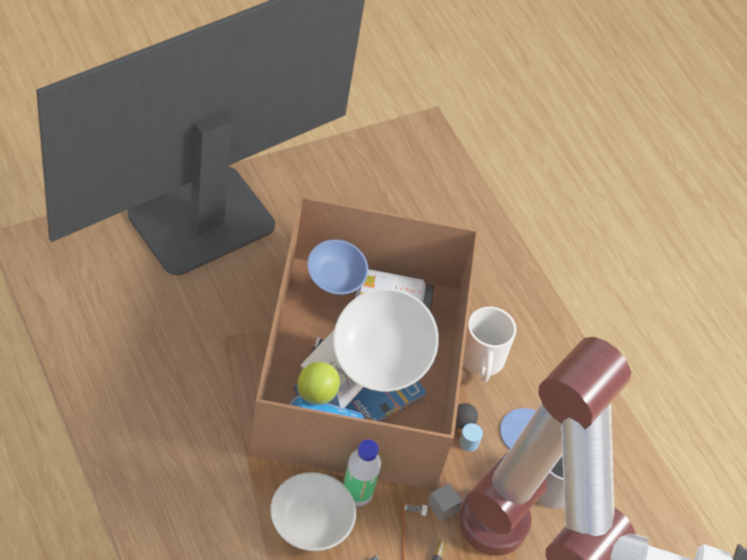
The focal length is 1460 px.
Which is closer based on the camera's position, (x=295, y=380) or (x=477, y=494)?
(x=477, y=494)

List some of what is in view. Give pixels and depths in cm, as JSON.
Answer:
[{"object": "bowl", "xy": [338, 267], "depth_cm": 244.1}, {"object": "bolt", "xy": [417, 509], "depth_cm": 228.1}]

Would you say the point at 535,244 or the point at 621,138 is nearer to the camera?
the point at 535,244

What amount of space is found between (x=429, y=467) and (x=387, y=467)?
0.217 ft

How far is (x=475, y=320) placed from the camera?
2442 mm

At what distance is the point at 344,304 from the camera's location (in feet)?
8.193

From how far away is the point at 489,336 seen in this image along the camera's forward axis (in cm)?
249.0

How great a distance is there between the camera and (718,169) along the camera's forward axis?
4.021 meters

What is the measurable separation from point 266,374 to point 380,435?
212 mm

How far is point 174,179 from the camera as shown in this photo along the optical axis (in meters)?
2.412

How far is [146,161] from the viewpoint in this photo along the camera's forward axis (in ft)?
7.639

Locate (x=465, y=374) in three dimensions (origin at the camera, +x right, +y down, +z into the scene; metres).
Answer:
(0.153, 0.158, 2.451)

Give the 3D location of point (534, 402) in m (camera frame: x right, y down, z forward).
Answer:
(0.268, 0.204, 2.437)

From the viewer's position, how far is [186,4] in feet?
13.527

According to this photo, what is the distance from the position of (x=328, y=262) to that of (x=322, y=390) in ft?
0.967

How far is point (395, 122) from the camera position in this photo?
275.6 centimetres

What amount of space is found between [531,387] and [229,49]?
75.2 cm

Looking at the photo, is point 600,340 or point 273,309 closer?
point 600,340
